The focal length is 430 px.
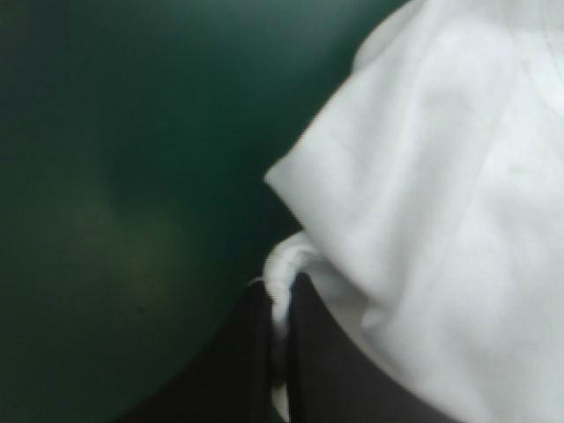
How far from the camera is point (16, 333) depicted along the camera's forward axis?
0.142 m

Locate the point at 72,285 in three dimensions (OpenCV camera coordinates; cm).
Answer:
(-6.4, 3.0, 13.7)

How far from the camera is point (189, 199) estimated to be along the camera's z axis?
0.426 ft

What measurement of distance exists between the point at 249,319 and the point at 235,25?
0.073 m

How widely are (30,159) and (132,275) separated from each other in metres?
0.045

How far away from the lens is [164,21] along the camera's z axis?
0.113 metres

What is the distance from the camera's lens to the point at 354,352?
0.259 ft

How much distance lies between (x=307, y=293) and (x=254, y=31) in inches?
2.68

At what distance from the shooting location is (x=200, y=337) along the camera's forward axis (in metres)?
0.145

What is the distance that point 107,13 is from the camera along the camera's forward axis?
111 mm

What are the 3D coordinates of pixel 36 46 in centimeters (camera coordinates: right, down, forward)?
(-6.3, -3.8, 11.5)

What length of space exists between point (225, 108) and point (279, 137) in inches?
0.68

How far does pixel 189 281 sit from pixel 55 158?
0.176ft

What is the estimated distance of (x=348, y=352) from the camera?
0.079 m

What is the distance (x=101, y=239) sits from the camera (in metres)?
0.132

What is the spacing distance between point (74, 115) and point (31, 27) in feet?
0.078

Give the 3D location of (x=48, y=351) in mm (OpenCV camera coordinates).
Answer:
(-75, 53, 144)

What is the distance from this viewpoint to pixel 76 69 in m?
0.116
